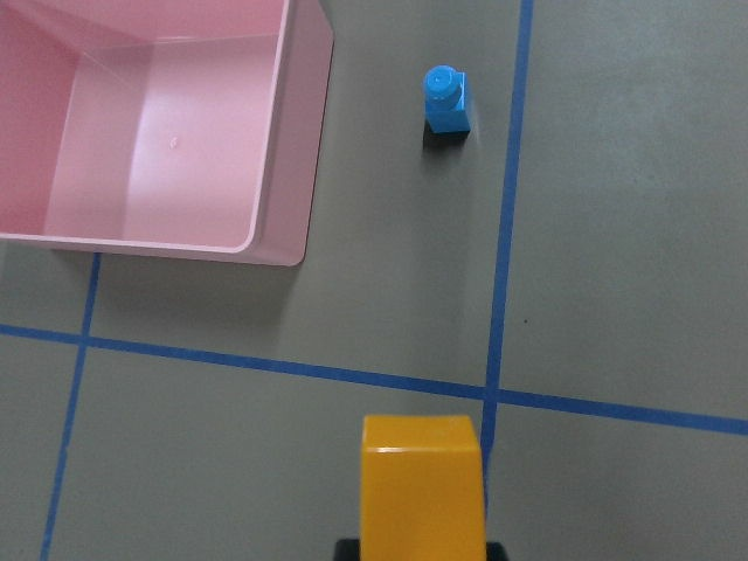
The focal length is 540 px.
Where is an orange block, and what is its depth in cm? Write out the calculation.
Location: (422, 478)
Edges: (361, 488), (482, 488)
Span in the image = 482 − 361 = 121 px
True span ≈ 3.2 cm
Depth = focal length × true span ÷ span in the image = 540 × 3.2 ÷ 121 = 14.3 cm
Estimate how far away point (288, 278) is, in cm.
47.0
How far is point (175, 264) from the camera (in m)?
0.508
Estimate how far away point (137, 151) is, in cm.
54.2
